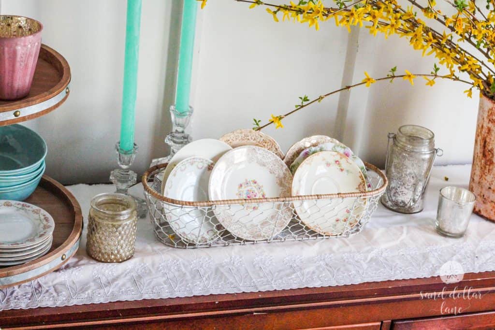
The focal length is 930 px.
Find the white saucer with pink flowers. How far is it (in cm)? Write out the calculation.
Location: (328, 183)
Edge pixels: (323, 151), (336, 234)
Span in pixels = √((336 − 323)² + (234 − 151)²) = 84 px
True span ≈ 14.4 cm
Depth = focal length × true span ÷ span in pixels = 930 × 14.4 ÷ 84 = 159.4 cm
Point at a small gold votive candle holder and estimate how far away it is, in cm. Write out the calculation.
Location: (111, 227)
Edge pixels: (109, 262), (115, 193)
Span in pixels = √((115 − 109)² + (262 − 193)²) = 69 px
True span ≈ 10.5 cm
Depth = focal length × true span ÷ span in pixels = 930 × 10.5 ÷ 69 = 141.5 cm
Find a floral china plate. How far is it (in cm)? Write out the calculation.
Location: (251, 185)
Edge pixels: (242, 146), (261, 239)
Span in pixels = √((261 − 242)² + (239 − 146)²) = 95 px
True span ≈ 15.8 cm
Depth = focal length × true span ÷ span in pixels = 930 × 15.8 ÷ 95 = 154.7 cm
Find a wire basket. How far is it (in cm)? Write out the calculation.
Location: (259, 216)
Edge pixels: (152, 220), (375, 208)
Span in pixels = √((375 − 152)² + (220 − 208)²) = 223 px
True span ≈ 37.1 cm
Depth = focal length × true span ÷ span in pixels = 930 × 37.1 ÷ 223 = 154.7 cm
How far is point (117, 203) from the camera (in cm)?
145.6
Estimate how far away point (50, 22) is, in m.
1.564
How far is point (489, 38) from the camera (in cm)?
152.9
